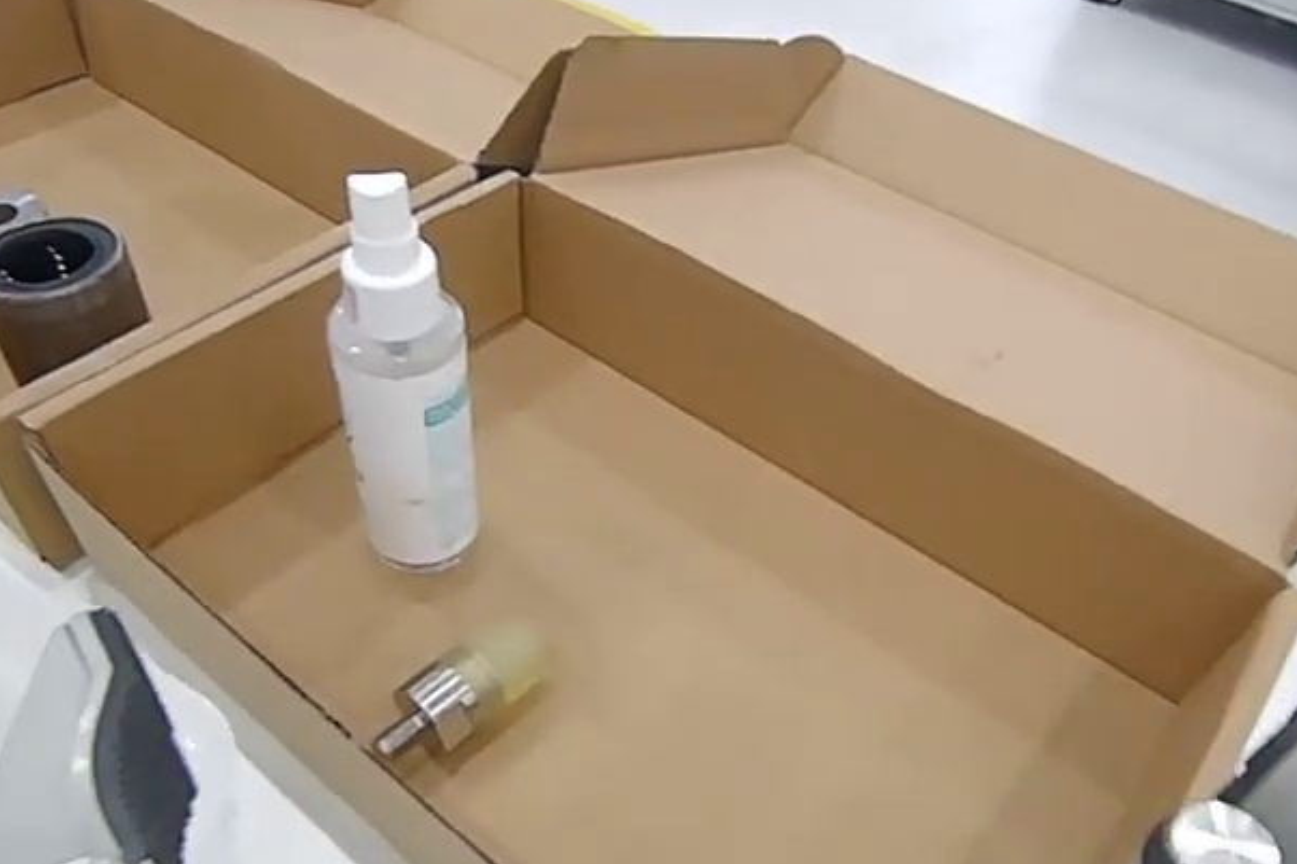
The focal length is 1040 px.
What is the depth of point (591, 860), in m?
0.30
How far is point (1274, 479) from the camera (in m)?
0.37
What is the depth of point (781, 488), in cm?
40.5
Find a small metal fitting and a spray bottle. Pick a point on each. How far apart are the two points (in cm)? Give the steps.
Small metal fitting: at (464, 694), depth: about 30.9 cm
Spray bottle: at (401, 397), depth: about 30.2 cm
Offset across the image: about 9.0 cm
Depth offset = 30.9 - 30.2 = 0.7 cm
Total distance = sqrt(offset across the image^2 + depth offset^2) = sqrt(9.0^2 + 0.7^2) = 9.0 cm
